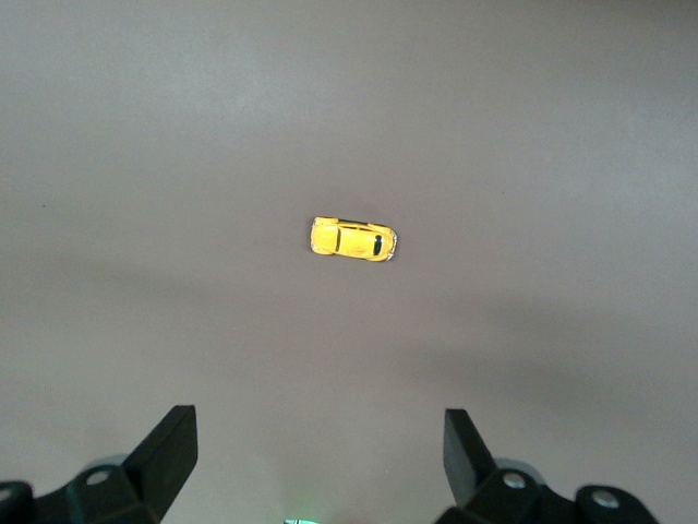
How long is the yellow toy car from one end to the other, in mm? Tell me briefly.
It comes to about 107 mm.
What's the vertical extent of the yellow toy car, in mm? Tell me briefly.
It's 36 mm tall.
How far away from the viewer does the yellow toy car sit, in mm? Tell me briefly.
Approximately 524 mm.
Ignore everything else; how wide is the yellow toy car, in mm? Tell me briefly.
Best guess: 45 mm.
